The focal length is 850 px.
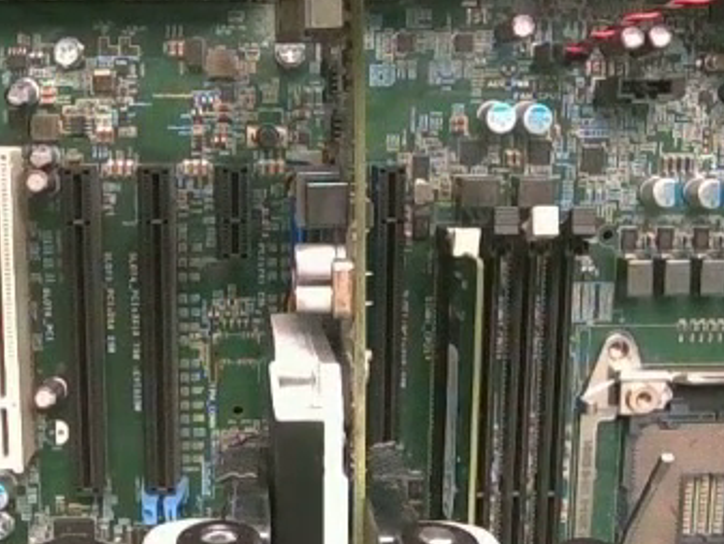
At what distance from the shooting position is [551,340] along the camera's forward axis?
0.800 feet

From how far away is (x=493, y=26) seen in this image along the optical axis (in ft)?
0.748

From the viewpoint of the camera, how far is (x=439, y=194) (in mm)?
234

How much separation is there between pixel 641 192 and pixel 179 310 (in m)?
0.131

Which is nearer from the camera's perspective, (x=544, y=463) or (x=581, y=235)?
(x=581, y=235)

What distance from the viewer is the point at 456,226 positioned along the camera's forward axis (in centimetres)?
23.7

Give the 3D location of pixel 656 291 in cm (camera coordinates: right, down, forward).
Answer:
(8.1, 0.5, 24.5)

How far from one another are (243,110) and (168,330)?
6.3cm

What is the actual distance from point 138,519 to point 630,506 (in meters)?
0.141

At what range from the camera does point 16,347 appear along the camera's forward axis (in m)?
0.214

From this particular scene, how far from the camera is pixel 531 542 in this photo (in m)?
0.256

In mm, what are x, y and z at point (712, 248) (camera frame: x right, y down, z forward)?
(97, -7, 248)

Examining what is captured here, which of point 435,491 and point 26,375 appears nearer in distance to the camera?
point 26,375

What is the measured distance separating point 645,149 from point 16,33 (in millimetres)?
173

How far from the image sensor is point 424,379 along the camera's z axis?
0.798 ft

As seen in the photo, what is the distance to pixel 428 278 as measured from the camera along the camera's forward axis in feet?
0.782

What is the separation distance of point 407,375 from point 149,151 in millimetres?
94

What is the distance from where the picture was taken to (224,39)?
21.8 centimetres

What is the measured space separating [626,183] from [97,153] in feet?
0.475

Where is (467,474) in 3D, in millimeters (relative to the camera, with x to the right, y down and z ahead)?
(29, 56, 244)

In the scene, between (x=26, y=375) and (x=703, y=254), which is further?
(x=703, y=254)
